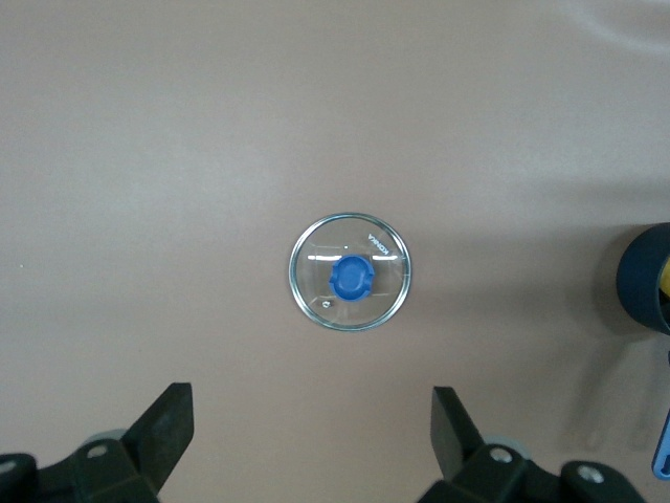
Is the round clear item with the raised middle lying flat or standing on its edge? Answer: It is lying flat on the surface.
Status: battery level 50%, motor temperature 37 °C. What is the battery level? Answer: The battery level is 50%.
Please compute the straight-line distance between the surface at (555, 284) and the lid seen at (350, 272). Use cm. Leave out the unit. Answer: 30.6
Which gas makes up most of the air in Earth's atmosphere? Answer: Nitrogen
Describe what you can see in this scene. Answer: A round transparent lid with a blue knob sits near the middle of a plain, light greyish-beige surface. Two black gripper fingers reach in from the bottom edge. On the right, a dark blue rounded object with some yellow inside and a lighter blue item are partly cut off by the edge of the photo.
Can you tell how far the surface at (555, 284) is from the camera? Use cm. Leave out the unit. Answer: 58.8
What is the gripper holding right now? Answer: Nothing, its fingers are apart and empty.
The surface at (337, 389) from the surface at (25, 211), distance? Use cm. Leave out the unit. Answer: 51.4
